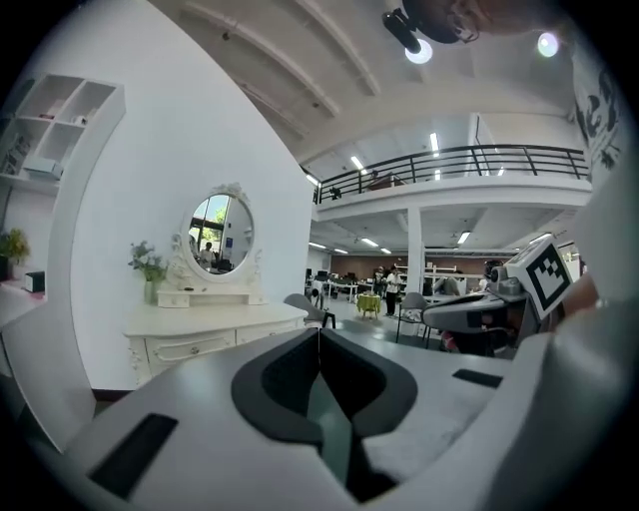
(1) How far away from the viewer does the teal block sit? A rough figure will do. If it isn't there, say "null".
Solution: null
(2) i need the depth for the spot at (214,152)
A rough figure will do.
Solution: About 0.8 m.
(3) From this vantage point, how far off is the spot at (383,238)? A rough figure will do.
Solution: About 4.6 m.
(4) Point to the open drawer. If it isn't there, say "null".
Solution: null
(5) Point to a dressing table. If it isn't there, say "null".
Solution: (215,324)
